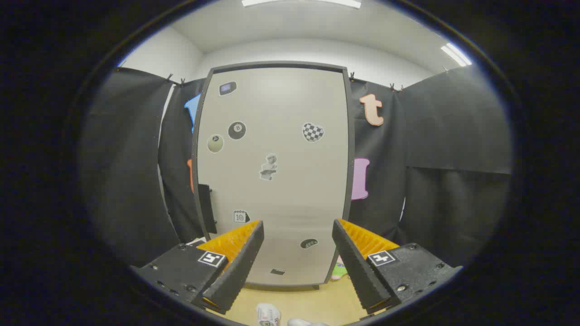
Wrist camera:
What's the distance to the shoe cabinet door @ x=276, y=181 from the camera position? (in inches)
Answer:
12.4 in
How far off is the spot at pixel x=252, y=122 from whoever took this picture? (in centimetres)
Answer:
30.2 cm
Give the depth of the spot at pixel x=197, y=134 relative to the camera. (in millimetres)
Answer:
300 mm
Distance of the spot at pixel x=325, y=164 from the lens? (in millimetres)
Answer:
316 mm
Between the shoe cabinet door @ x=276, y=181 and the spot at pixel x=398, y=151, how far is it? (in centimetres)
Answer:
110.8 cm
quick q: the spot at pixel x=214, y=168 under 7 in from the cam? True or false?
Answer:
false
